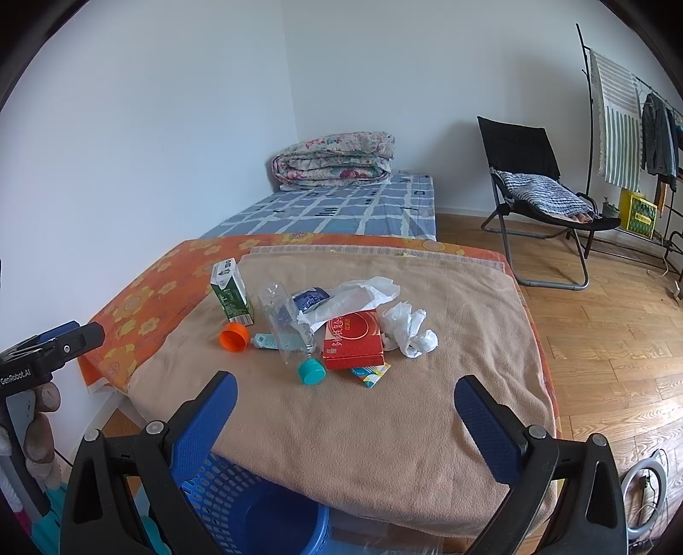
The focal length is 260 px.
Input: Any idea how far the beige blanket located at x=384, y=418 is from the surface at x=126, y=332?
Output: I'd say 0.635m.
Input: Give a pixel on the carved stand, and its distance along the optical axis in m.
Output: The camera can't see the carved stand from here.
